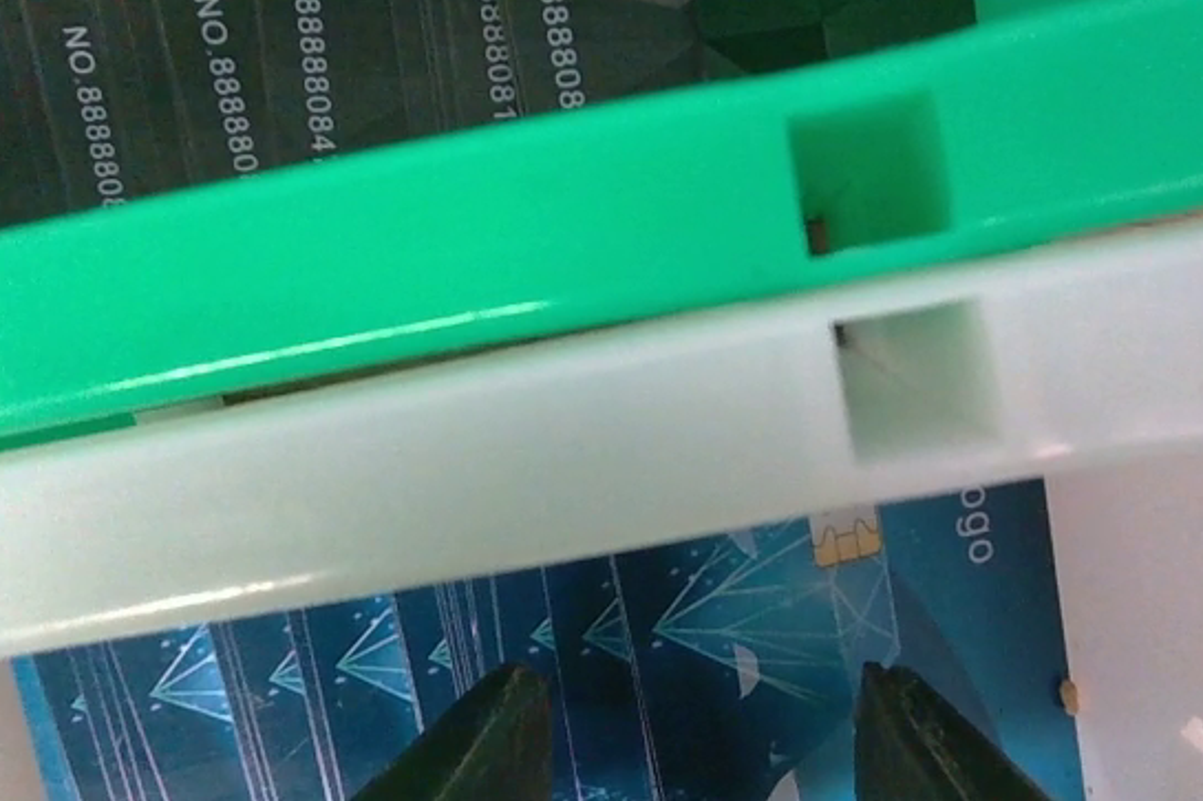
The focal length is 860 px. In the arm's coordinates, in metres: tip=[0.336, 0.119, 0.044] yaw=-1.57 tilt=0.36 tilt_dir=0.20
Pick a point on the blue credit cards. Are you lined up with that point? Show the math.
Blue credit cards: pixel (714, 607)
Where the gripper would land: (708, 683)
Gap right in the picture ~ 0.000 m
Gap up in the picture ~ 0.009 m
Picture right, in the arm's axes = (cos(yaw), sin(yaw)) = (cos(-1.57), sin(-1.57)) = (0.001, -1.000)
Picture up, in the arm's axes = (-sin(yaw), cos(yaw)) = (1.000, 0.001)
Move = gap right * picture right + gap up * picture up = 0.000 * (0.001, -1.000) + 0.009 * (1.000, 0.001) = (0.009, 0.000) m
Goal = tip + move = (0.336, 0.119) + (0.009, 0.000) = (0.345, 0.119) m
Length of the move = sqrt(0.009**2 + 0.000**2) = 0.009 m
Lined up (within 0.02 m)? 0.009 < 0.02, so yes
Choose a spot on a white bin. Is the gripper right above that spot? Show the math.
White bin: pixel (429, 477)
Where the gripper would land: (708, 683)
Gap right in the picture ~ -0.011 m
Gap up in the picture ~ 0.035 m
Picture right, in the arm's axes = (cos(yaw), sin(yaw)) = (cos(-1.57), sin(-1.57)) = (0.001, -1.000)
Picture up, in the arm's axes = (-sin(yaw), cos(yaw)) = (1.000, 0.001)
Move = gap right * picture right + gap up * picture up = -0.011 * (0.001, -1.000) + 0.035 * (1.000, 0.001) = (0.035, 0.011) m
Goal = tip + move = (0.336, 0.119) + (0.035, 0.011) = (0.371, 0.130) m
Length of the move = sqrt(0.035**2 + 0.011**2) = 0.037 m
Lined up (within 0.02 m)? 0.037 >= 0.02, so no
